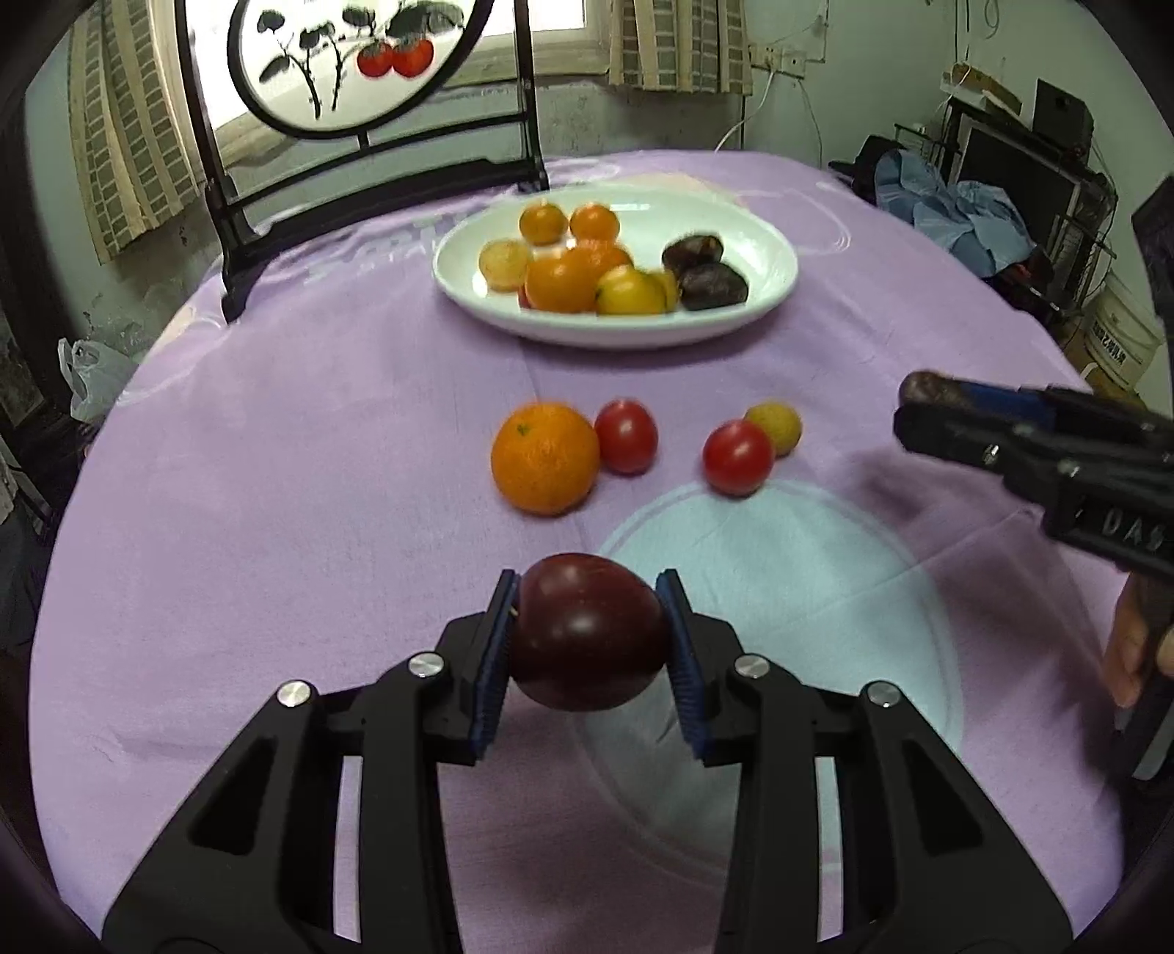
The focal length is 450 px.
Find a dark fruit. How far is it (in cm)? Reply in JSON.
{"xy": [588, 643], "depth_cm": 8.7}
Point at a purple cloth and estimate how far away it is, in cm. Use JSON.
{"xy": [287, 505], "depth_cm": 18.6}
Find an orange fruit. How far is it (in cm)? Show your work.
Pixel: (544, 459)
Opposite edges: (545, 403), (545, 515)
Apparent size = 515 - 403 = 112 px
Real size ~ 4.3 cm
Depth = focal length * real size / apparent size = 450 * 4.3 / 112 = 17.3 cm
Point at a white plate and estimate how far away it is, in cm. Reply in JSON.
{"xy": [654, 216], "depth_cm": 35.4}
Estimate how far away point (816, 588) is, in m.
0.15
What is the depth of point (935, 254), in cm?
35.2
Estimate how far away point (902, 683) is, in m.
0.12
